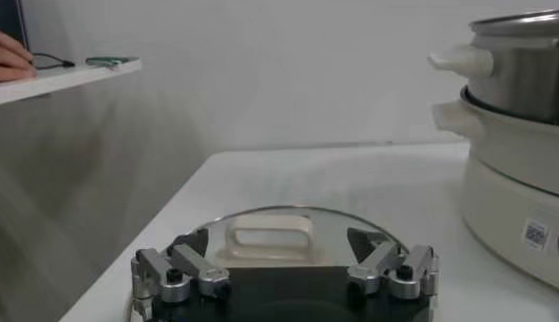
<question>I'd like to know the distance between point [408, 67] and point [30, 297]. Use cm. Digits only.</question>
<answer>117</answer>
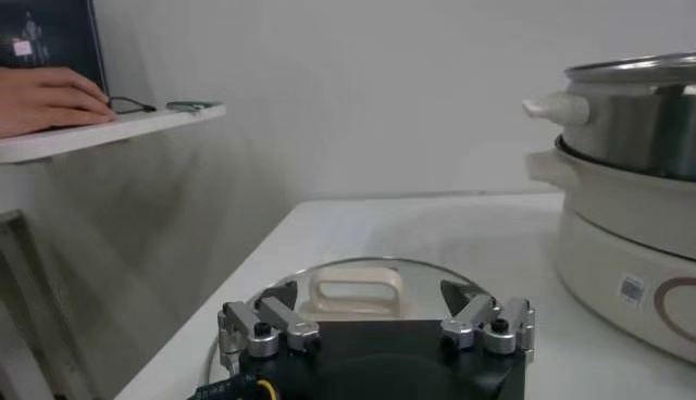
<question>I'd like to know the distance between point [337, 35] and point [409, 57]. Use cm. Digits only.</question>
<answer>13</answer>
